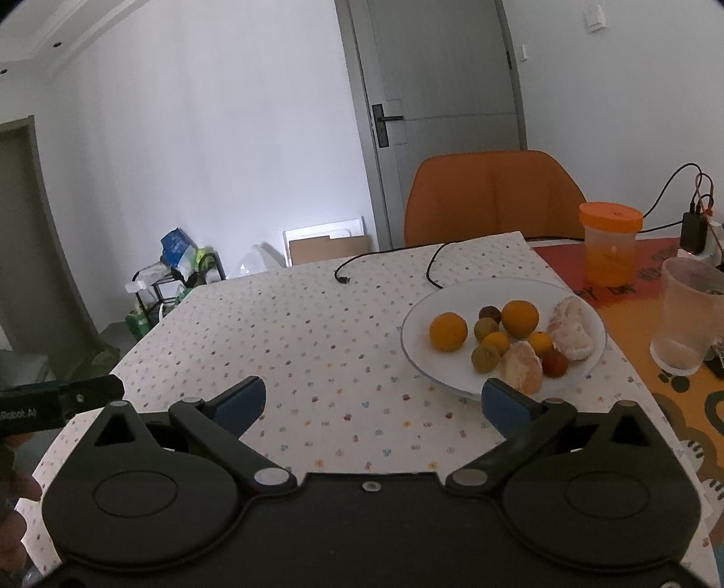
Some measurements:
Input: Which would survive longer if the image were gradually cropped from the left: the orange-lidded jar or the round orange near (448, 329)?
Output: The orange-lidded jar
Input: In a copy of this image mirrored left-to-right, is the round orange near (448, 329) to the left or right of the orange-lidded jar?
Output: Right
